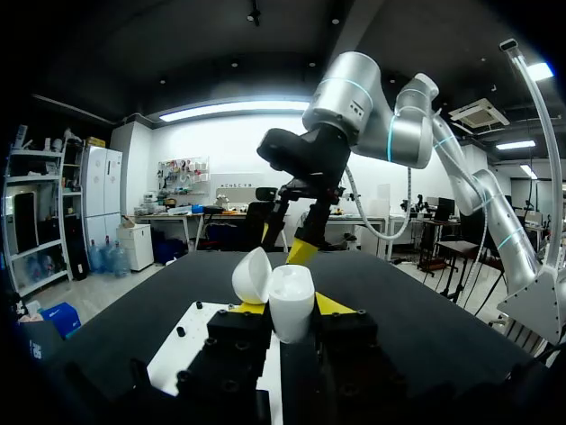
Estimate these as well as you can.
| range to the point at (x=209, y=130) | 307 centimetres |
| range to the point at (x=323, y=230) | 21 centimetres |
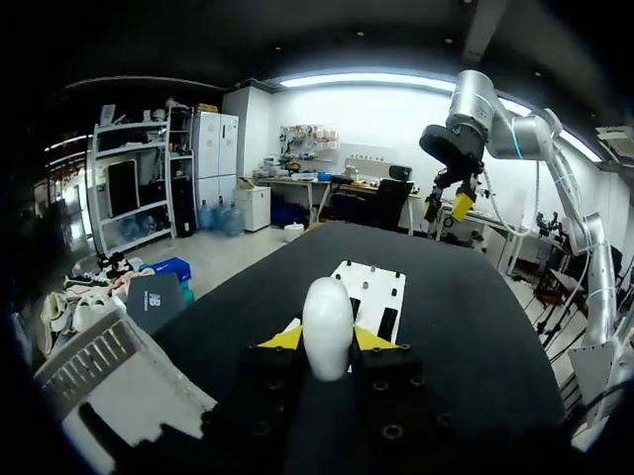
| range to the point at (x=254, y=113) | 300 centimetres |
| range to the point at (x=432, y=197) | 35 centimetres |
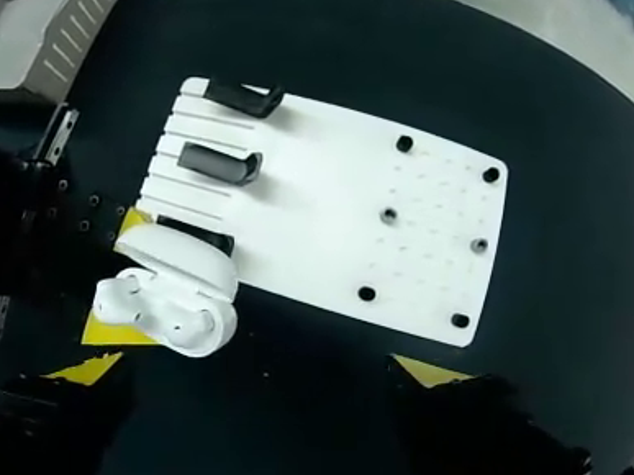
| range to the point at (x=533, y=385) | 26 centimetres |
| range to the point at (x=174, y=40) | 29 centimetres |
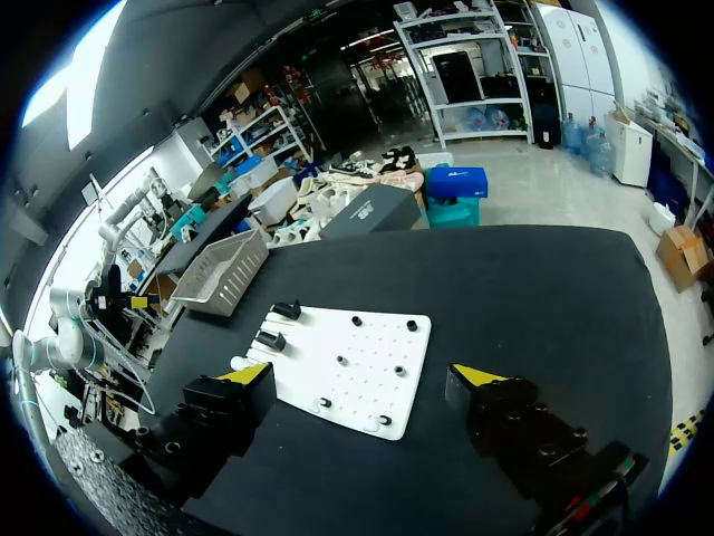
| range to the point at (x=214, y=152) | 364 centimetres |
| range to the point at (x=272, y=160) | 245 centimetres |
